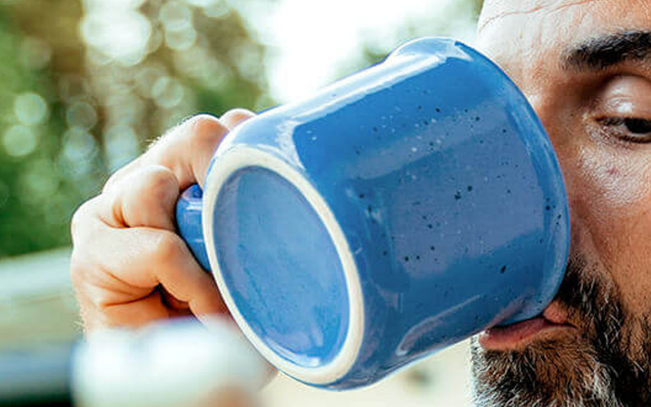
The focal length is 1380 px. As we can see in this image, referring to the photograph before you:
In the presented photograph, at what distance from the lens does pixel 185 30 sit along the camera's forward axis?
16176 mm

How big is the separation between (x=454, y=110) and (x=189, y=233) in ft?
1.08

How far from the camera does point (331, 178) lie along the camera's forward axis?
0.94 meters

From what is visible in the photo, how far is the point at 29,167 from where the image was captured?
16.0 m

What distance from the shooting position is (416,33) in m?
14.4

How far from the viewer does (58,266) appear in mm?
7093

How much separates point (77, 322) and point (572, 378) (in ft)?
2.19

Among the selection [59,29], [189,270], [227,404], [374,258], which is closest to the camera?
[227,404]

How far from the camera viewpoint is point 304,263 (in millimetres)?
1002

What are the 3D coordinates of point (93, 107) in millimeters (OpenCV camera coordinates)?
(-2628, -1083, 16125)

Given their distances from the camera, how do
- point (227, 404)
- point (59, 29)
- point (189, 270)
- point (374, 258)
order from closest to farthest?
point (227, 404) < point (374, 258) < point (189, 270) < point (59, 29)

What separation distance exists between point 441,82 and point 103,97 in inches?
598

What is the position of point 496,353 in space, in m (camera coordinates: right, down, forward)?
(0.16, 0.14, 1.28)

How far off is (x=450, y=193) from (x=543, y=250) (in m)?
0.14

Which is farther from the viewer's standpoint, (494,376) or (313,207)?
(494,376)

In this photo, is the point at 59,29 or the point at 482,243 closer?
the point at 482,243

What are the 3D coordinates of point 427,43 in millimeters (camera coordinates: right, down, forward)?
(82, -129, 1113)

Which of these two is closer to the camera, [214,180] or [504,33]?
[214,180]

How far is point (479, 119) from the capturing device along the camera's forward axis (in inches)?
41.6

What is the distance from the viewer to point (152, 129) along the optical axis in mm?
15640

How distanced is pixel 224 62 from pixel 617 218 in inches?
587

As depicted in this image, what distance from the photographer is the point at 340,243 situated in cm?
94

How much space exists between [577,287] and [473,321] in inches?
8.1
